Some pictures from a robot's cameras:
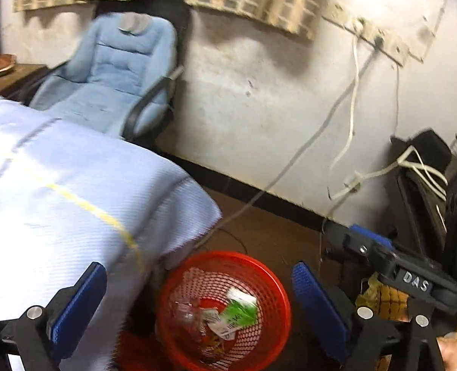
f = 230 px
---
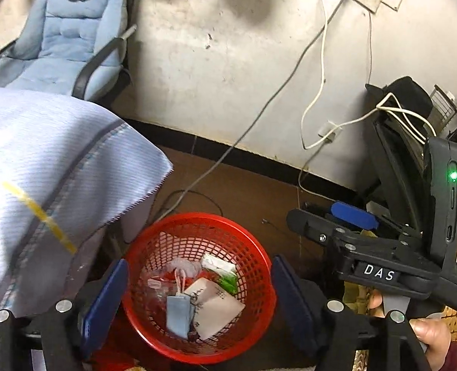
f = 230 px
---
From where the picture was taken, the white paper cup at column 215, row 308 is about 0.317 meters away.
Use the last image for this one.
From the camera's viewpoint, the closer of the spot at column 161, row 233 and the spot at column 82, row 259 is the spot at column 82, row 259.
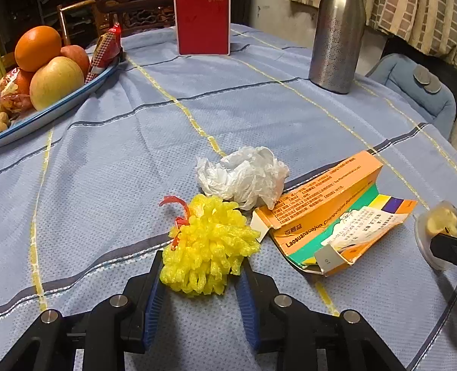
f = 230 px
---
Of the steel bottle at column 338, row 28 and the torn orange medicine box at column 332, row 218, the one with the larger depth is the steel bottle.
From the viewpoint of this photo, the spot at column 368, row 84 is 0.335 meters away.
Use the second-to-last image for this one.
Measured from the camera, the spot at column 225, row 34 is 0.705 meters away.
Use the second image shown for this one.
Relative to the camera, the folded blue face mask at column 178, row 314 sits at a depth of 0.294 meters.
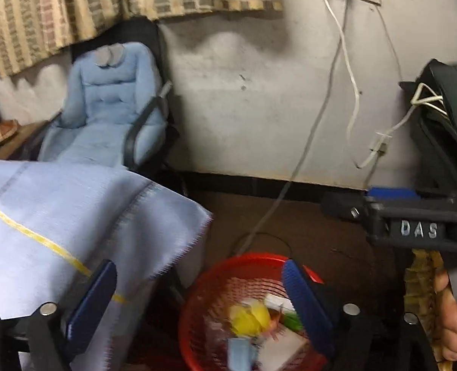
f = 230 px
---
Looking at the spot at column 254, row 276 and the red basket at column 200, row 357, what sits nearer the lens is the red basket at column 200, row 357.
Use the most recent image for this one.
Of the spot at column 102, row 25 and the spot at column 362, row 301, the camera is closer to the spot at column 102, row 25.
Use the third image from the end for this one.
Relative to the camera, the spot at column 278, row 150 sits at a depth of 1.108 meters.
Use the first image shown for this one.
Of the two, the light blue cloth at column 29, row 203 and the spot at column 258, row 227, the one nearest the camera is the light blue cloth at column 29, row 203.
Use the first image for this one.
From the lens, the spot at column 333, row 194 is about 1.073 meters away.
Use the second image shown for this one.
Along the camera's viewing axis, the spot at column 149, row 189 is 0.183 meters out.
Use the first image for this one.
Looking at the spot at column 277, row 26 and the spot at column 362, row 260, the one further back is the spot at column 277, row 26.
